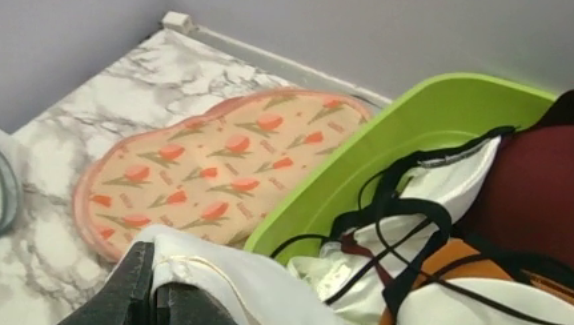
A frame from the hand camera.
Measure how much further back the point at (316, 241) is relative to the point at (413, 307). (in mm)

119mm

